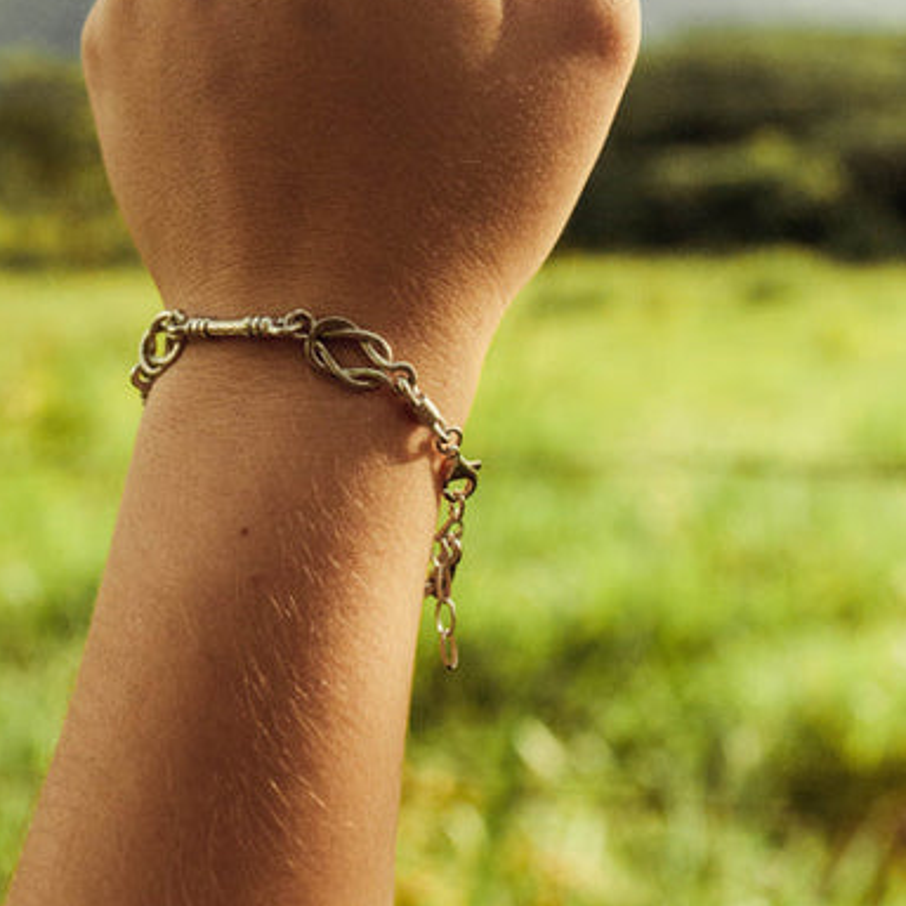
Question: Quick one: depth of the bracelet at x=362, y=381? Reply in plain English.
Answer: The depth is 35.5 cm.

